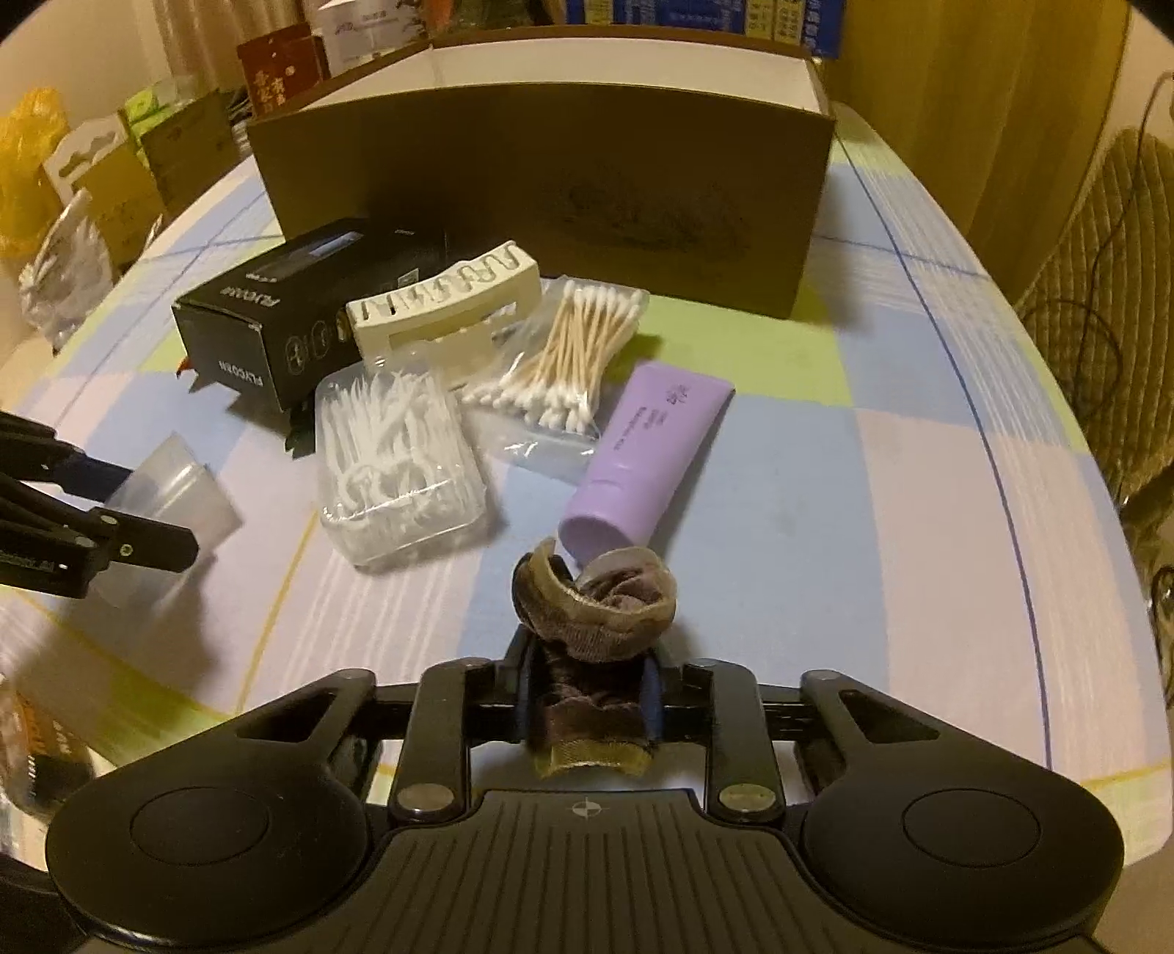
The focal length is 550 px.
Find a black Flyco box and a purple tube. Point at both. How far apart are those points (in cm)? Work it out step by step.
Black Flyco box: at (266, 326), depth ≈ 18.2 cm
Purple tube: at (666, 409), depth ≈ 20.7 cm
Offset in the image plane ≈ 16.0 cm
Depth offset = 20.7 − 18.2 = 2.5 cm
Total distance = √(offset in the image plane² + depth offset²) = √(16.0² + 2.5²) = 16.2 cm
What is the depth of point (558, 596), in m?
0.10
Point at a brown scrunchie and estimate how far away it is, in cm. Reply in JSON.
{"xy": [596, 624], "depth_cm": 10.2}
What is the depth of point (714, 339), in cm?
26.0
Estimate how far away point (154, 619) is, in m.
0.18
